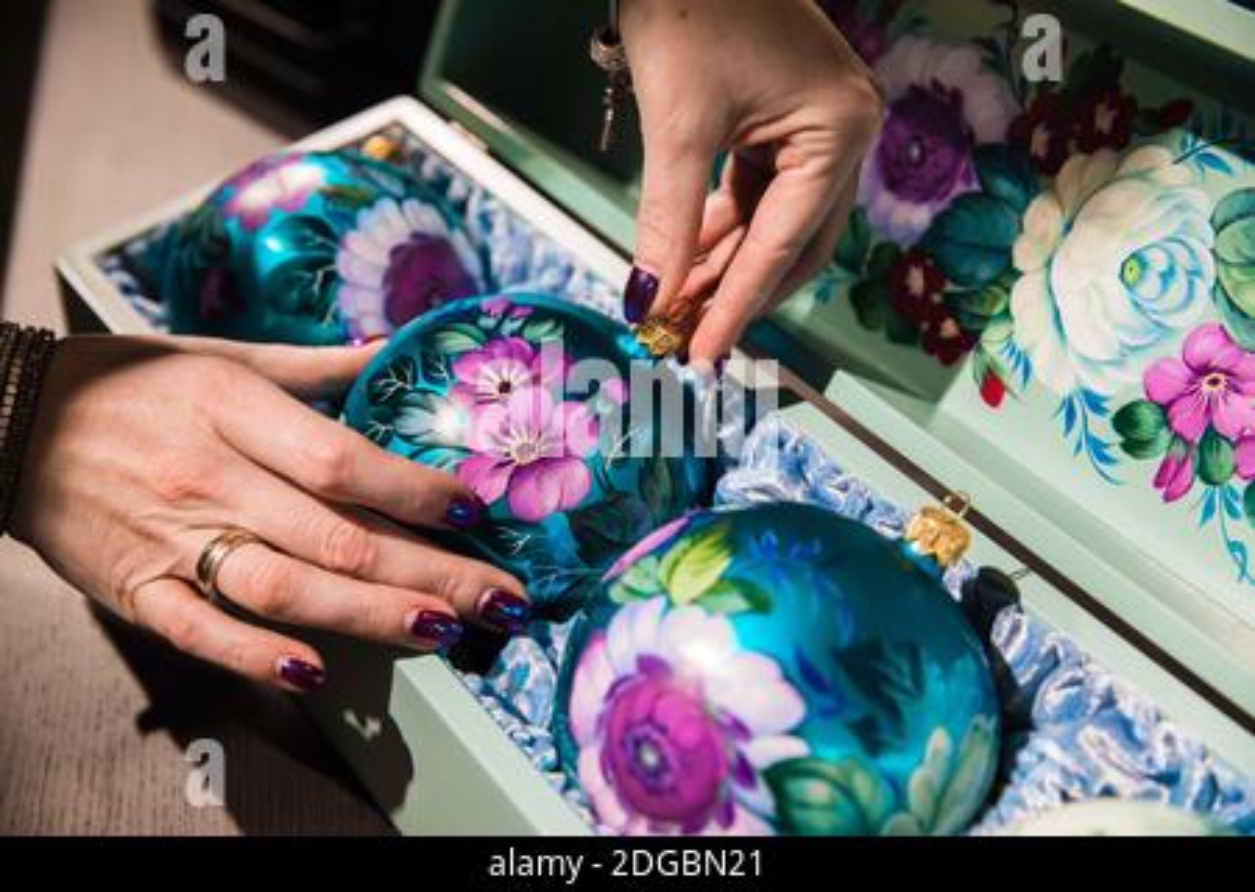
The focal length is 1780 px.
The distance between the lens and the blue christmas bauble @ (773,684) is 16 inches.
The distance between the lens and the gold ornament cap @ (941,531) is 18 inches.
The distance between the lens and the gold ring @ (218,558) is 18 inches.
